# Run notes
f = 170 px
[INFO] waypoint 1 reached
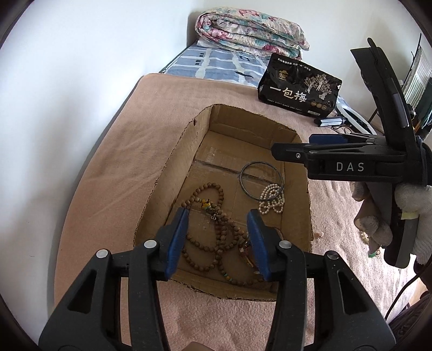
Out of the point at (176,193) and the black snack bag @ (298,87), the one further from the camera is the black snack bag @ (298,87).
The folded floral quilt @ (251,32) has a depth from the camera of 0.740 m.
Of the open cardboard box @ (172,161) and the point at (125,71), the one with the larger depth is the point at (125,71).
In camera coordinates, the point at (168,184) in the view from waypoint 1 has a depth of 0.191 m.
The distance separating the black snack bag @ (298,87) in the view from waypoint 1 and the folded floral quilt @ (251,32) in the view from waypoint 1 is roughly 0.715 m.
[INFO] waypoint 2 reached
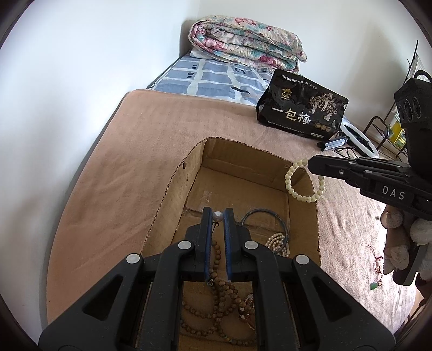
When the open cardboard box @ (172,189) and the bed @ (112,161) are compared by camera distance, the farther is the bed.
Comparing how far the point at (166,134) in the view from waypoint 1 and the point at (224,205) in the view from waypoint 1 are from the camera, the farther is the point at (166,134) in the view from waypoint 1.
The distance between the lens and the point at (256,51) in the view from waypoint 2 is 0.795 m.
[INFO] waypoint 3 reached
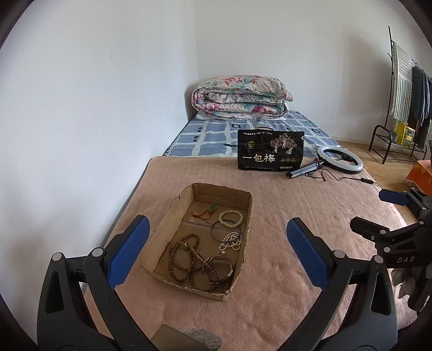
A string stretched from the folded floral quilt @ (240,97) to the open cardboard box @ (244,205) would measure 0.918 m.
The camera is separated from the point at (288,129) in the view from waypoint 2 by 0.397 m.
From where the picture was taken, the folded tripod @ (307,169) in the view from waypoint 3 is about 0.549 m away.
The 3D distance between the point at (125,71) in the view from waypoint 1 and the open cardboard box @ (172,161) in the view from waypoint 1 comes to 0.315 m.
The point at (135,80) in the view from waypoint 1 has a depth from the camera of 0.376 m.
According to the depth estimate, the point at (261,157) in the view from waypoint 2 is 0.232 m from the camera.
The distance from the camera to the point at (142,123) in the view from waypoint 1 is 0.306 m.
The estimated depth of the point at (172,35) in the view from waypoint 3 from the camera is 0.724 m.
